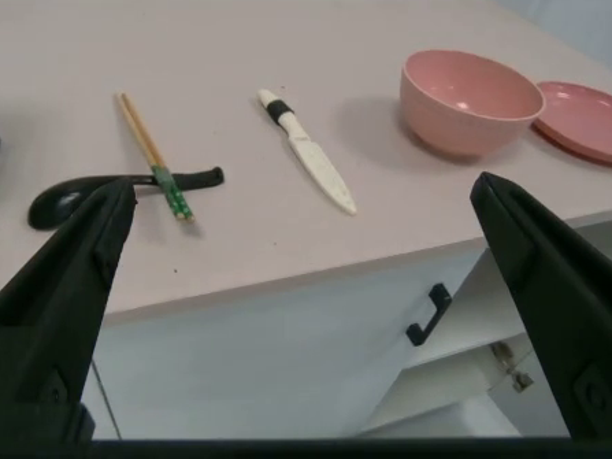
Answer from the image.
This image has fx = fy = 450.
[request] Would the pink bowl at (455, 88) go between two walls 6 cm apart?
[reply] No.
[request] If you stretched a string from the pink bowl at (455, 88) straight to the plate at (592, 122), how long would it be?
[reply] 22.2 cm.
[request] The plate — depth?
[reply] 59.7 cm.
